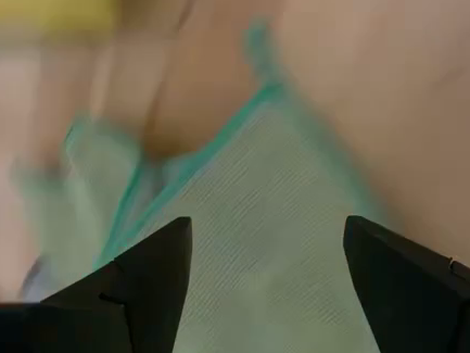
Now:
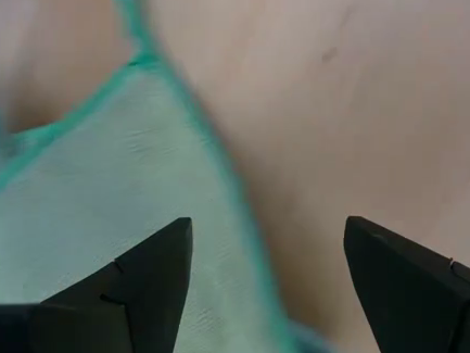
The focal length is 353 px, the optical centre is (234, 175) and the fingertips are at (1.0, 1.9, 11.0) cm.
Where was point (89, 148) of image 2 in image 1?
[227, 173]
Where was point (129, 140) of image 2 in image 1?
[261, 163]
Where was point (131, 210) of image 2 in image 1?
[263, 227]
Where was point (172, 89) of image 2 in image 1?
[298, 114]
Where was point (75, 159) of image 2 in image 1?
[216, 185]
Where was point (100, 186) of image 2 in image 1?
[236, 207]
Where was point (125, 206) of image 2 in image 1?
[258, 224]
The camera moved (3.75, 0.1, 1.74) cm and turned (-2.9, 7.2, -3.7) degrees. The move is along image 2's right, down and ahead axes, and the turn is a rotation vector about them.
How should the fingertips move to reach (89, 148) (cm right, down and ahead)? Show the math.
In image 1: (227, 173)
Lens distortion: small
With the camera's turn undone = (227, 173) rotated by (2.9, -7.2, 3.7) degrees = (183, 153)
Parallax in x = 183 - 89 = 94 px
Pixels from centre = 183 - 234 = -51 px
Depth = (focal length × move right - pixels from centre × move ahead) / parallax = (353 × 3.75 - (-51) × 1.74) / 94 = (1323.75 - (-88.74)) / 94 = 1412.49 / 94 = 15.0 cm
Right of the camera = (x - centre x) × depth / focal length = (89 - 234) × 15.0 / 353 = -6.2 cm
Down from the camera = (y - centre y) × depth / focal length = (148 - 175) × 15.0 / 353 = -1.1 cm
From the fingertips = (right, down, depth) - fingertips = (-6.2, -1.1, 15.0) - (1.0, 1.9, 11.0) = (-7.2, -3.0, 4.0) cm
Would closing now pinch that exact spot? no
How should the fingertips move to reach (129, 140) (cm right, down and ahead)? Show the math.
In image 1: (261, 163)
Lens distortion: small
With the camera's turn undone = (261, 163) rotated by (2.9, -7.2, 3.7) degrees = (218, 145)
Parallax in x = 218 - 129 = 89 px
Pixels from centre = 218 - 234 = -16 px
Depth = (focal length × move right - pixels from centre × move ahead) / parallax = (353 × 3.75 - (-16) × 1.74) / 89 = (1323.75 - (-27.84)) / 89 = 1351.59 / 89 = 15.2 cm
Right of the camera = (x - centre x) × depth / focal length = (129 - 234) × 15.2 / 353 = -4.5 cm
Down from the camera = (y - centre y) × depth / focal length = (140 - 175) × 15.2 / 353 = -1.5 cm
From the fingertips = (right, down, depth) - fingertips = (-4.5, -1.5, 15.2) - (1.0, 1.9, 11.0) = (-5.5, -3.4, 4.2) cm
Would closing now pinch that exact spot? no
